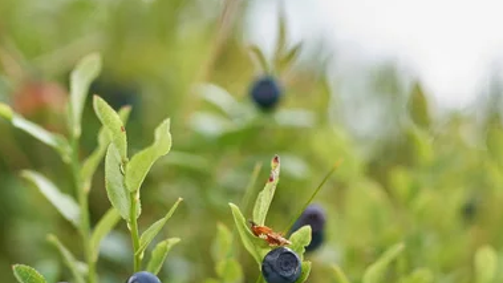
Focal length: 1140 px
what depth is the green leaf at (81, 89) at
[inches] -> Maybe 9.3 inches.
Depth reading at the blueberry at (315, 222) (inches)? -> Around 9.3 inches.
